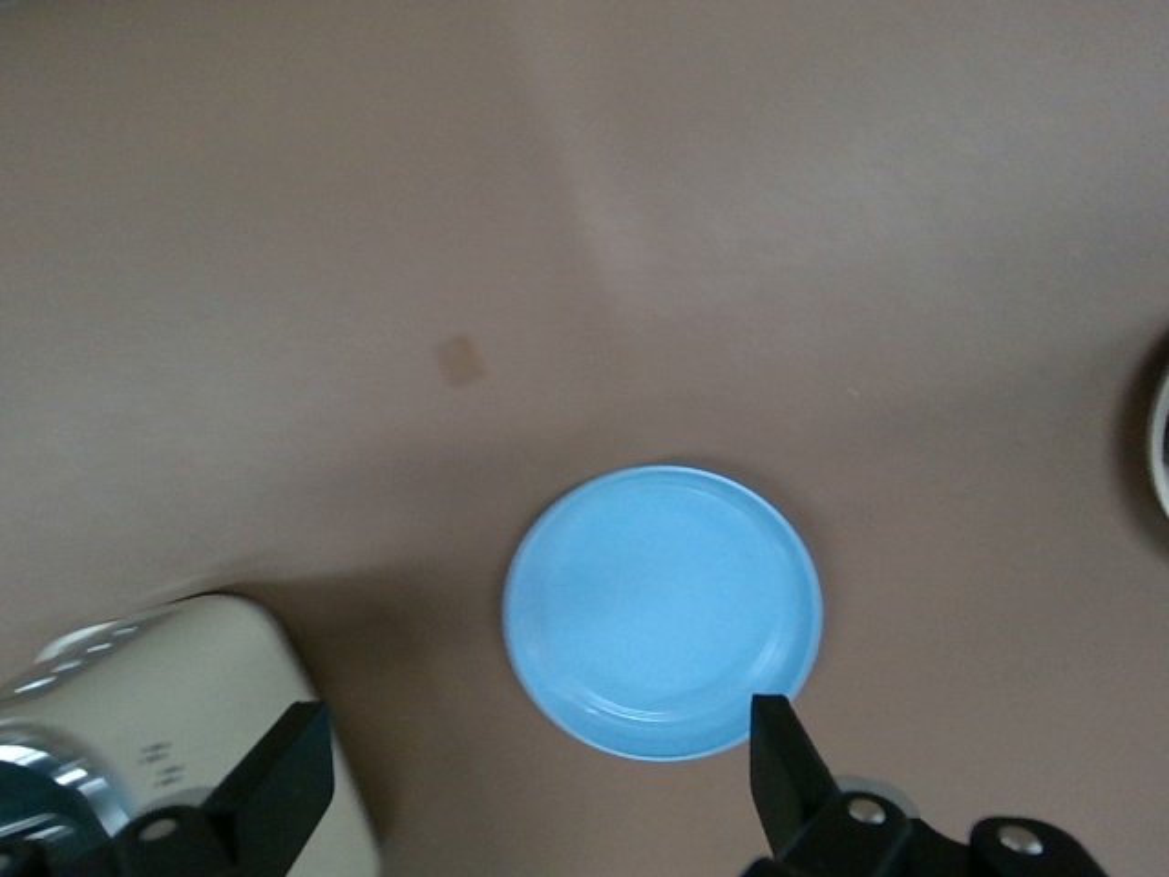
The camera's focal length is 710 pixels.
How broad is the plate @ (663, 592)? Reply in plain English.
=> Side to side, the width of the plate @ (663, 592) is about 8.0 in.
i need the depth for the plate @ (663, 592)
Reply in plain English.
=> The range from the camera to the plate @ (663, 592) is 18.2 in.
